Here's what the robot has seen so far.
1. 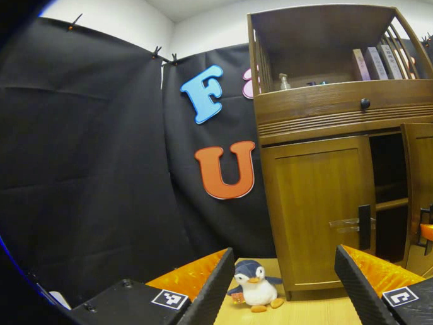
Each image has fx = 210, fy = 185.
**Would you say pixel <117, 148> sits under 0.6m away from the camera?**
Nope

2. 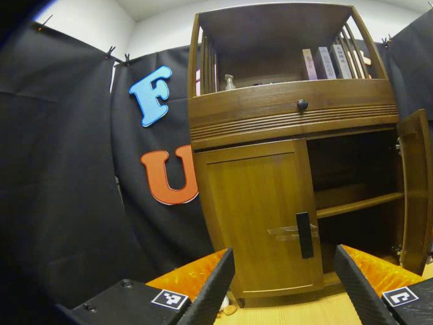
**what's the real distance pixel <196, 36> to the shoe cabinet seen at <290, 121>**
About 0.42m.

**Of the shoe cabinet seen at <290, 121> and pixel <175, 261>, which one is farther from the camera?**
Pixel <175, 261> is the farther one.

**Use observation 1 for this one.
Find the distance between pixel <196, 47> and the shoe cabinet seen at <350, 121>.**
Estimated: 1.41m.

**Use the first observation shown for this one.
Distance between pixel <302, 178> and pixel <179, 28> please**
Roughly 1.89m.

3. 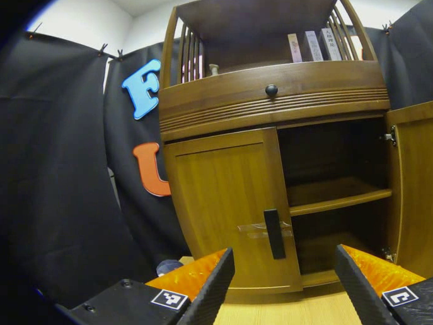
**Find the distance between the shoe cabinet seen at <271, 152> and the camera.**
0.39m.

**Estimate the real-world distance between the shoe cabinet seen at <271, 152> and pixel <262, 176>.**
Straight line: 0.06m.

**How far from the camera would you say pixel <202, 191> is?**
0.44m.

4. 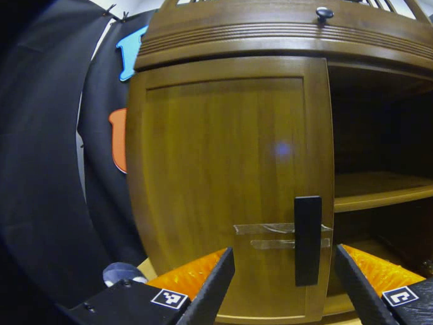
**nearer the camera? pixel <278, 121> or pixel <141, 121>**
Pixel <278, 121> is nearer.

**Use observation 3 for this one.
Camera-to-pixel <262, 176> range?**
0.40m from the camera.

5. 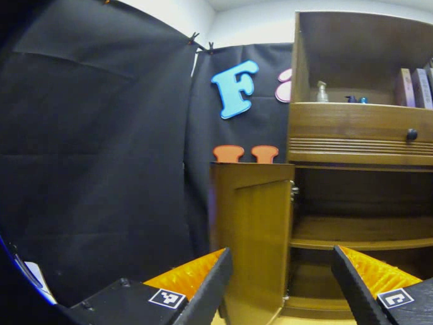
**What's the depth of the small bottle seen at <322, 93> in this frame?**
The small bottle seen at <322, 93> sits about 0.66m away.

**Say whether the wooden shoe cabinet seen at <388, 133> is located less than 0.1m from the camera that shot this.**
Nope

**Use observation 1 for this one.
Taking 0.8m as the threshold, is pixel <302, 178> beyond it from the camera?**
Nope

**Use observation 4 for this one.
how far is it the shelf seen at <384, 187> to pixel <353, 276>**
Roughly 0.25m.

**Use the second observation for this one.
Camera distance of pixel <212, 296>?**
0.09m or so.

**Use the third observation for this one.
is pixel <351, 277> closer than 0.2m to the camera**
Yep

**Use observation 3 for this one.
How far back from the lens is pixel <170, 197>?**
It's about 0.95m away.

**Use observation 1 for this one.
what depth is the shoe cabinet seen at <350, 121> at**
Estimated at 0.37m.

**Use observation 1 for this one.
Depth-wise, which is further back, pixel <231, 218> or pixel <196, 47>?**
Probably pixel <196, 47>.

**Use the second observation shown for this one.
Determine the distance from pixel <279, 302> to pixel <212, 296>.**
About 0.61m, straight-line.

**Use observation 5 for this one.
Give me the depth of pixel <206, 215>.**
Estimated at 0.99m.

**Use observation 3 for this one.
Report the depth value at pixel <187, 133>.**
0.44m from the camera.

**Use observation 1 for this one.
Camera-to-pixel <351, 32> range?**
0.49m, roughly.

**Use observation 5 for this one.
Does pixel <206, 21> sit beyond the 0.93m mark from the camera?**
Yep

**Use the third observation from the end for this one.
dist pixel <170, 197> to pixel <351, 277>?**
approx 0.92m

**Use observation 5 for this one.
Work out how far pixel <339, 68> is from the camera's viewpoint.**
Its depth is about 0.62m.

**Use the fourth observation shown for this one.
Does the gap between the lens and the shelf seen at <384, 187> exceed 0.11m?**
Yep

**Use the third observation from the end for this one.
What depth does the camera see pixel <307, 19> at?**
Looks like 0.52m.

